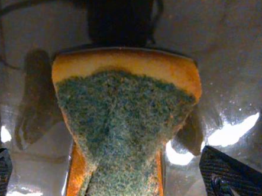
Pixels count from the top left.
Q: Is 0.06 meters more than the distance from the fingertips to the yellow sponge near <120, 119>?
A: yes
